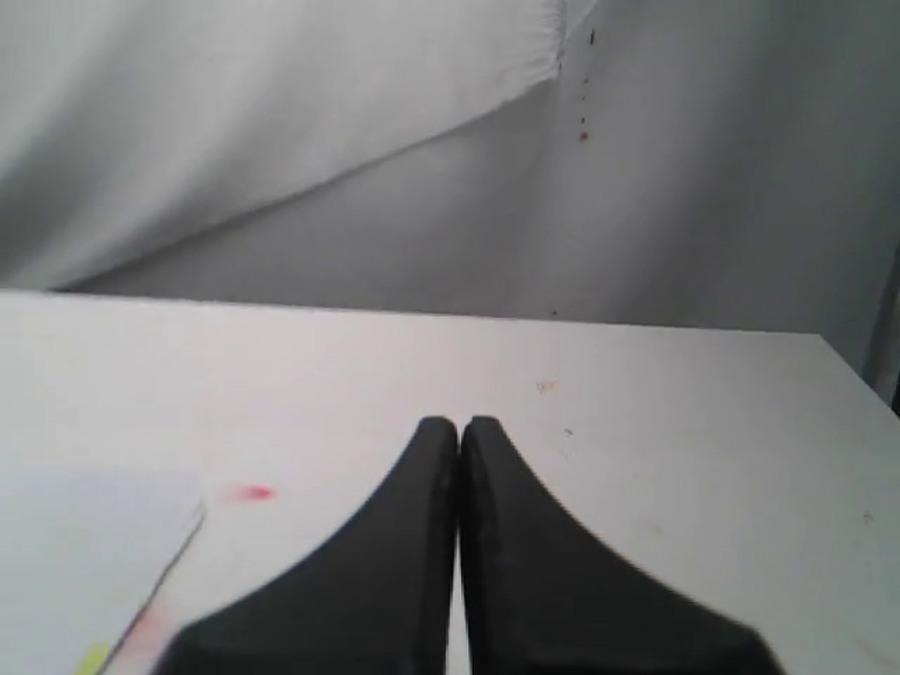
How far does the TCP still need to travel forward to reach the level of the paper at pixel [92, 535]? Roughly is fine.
Around 24 cm to go.

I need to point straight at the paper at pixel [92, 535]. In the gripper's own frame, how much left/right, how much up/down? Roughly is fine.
Move the gripper 21 cm left and 19 cm down.

